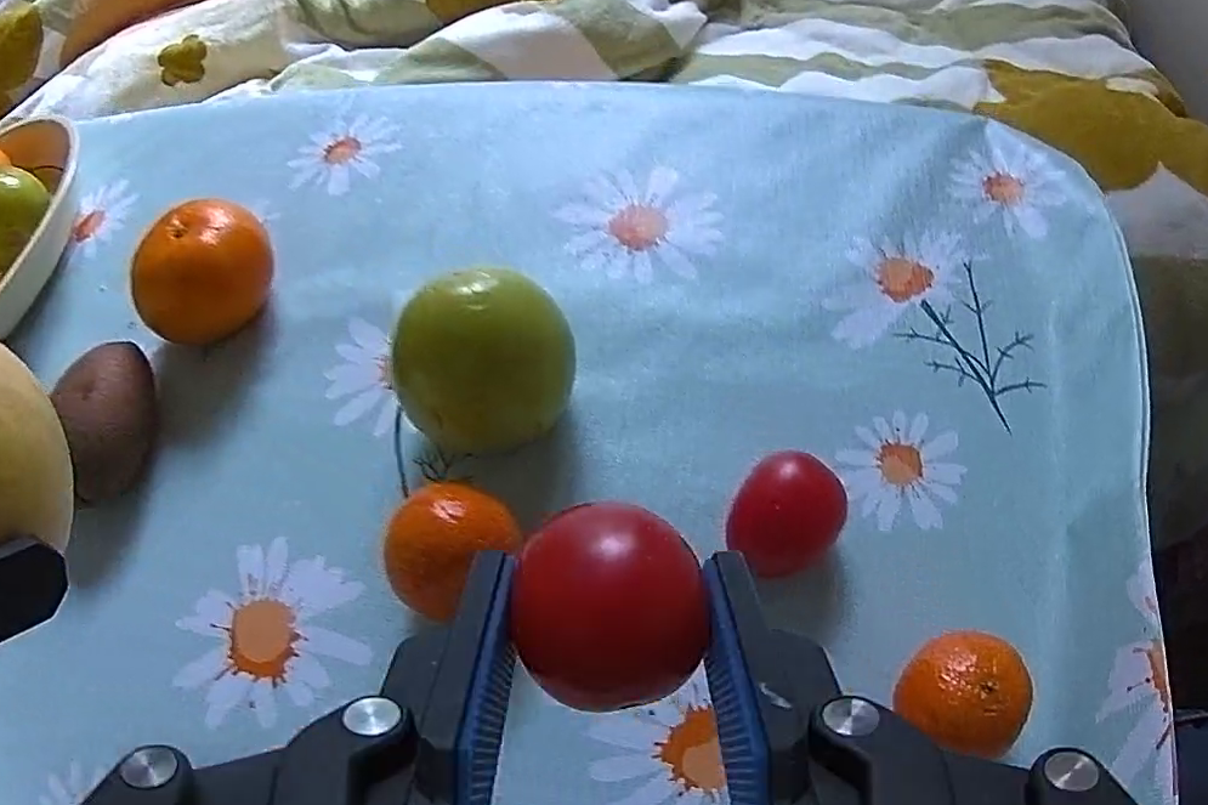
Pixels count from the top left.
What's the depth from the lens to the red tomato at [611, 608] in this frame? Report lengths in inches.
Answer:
4.0
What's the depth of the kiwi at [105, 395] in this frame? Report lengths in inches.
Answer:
8.6
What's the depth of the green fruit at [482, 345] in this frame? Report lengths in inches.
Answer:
7.7
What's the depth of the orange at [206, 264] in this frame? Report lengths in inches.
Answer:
9.3
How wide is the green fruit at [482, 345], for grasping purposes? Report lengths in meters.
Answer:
0.052
